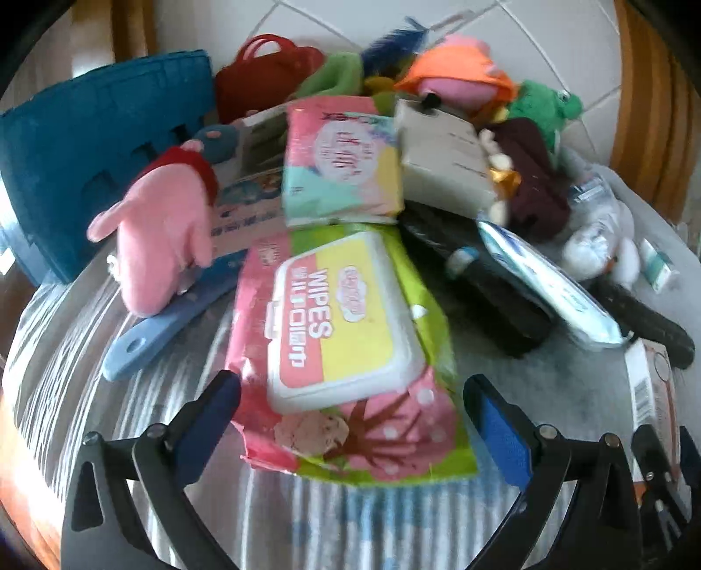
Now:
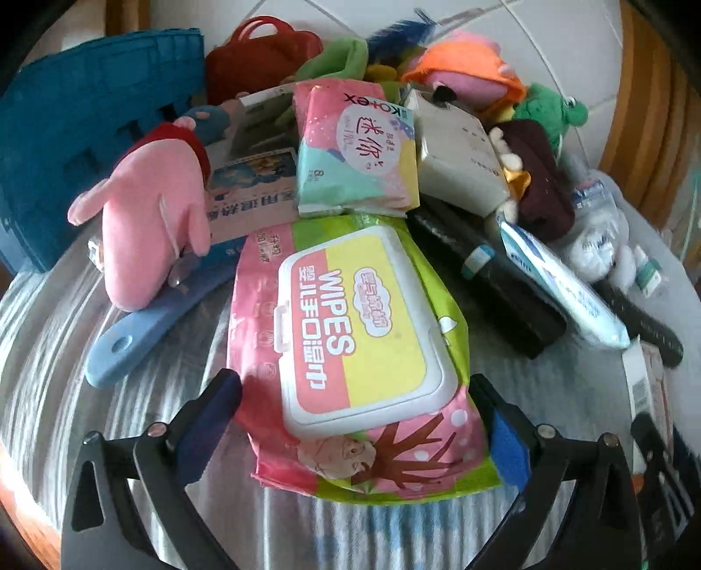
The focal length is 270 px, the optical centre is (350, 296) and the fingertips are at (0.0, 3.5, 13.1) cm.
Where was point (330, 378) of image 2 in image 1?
[309, 357]
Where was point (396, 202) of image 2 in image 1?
[376, 209]
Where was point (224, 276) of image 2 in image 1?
[230, 284]
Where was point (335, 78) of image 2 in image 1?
[324, 96]
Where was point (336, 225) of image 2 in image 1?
[328, 233]
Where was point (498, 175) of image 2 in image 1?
[484, 176]
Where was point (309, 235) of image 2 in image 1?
[304, 242]
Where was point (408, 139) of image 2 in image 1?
[388, 148]
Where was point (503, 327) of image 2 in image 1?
[488, 326]
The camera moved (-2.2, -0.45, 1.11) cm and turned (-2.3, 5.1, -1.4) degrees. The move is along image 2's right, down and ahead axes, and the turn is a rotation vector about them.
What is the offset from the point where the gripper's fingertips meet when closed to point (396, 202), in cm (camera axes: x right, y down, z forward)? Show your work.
In image 1: (376, 209)
Lens distortion: small
Without the rotation = (376, 209) rotated by (2.3, -5.1, 1.4) degrees = (354, 198)
Parallax in x = 354 - 396 = -42 px
Pixels from centre = 354 - 350 = 4 px
Depth = (focal length * move right - pixels from centre * move ahead) / parallax = (270 * (-2.2) - 4 * 1.11) / (-42) = (-594 - 4.44) / (-42) = -598.44 / (-42) = 14.2 cm
Right of the camera ≈ 2.6 cm
Down from the camera ≈ -5.2 cm
Offset = (right, down, depth) - fingertips = (2.6, -5.2, 14.2) - (0.0, 3.5, 13.1) = (2.6, -8.7, 1.1) cm
If I closed now, would that point be between the fingertips? no
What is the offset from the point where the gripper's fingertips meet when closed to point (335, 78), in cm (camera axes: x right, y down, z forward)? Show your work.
In image 1: (324, 96)
Lens distortion: significant, but it mostly cancels in the depth
Without the rotation = (324, 96) rotated by (2.3, -5.1, 1.4) degrees = (304, 75)
Parallax in x = 304 - 335 = -31 px
Pixels from centre = 304 - 350 = -46 px
Depth = (focal length * move right - pixels from centre * move ahead) / parallax = (270 * (-2.2) - (-46) * 1.11) / (-31) = (-594 - (-51.06)) / (-31) = -542.94 / (-31) = 17.5 cm
Right of the camera ≈ -1.3 cm
Down from the camera ≈ -18.7 cm
Offset = (right, down, depth) - fingertips = (-1.3, -18.7, 17.5) - (0.0, 3.5, 13.1) = (-1.3, -22.2, 4.4) cm
If I closed now, would that point be between the fingertips? no
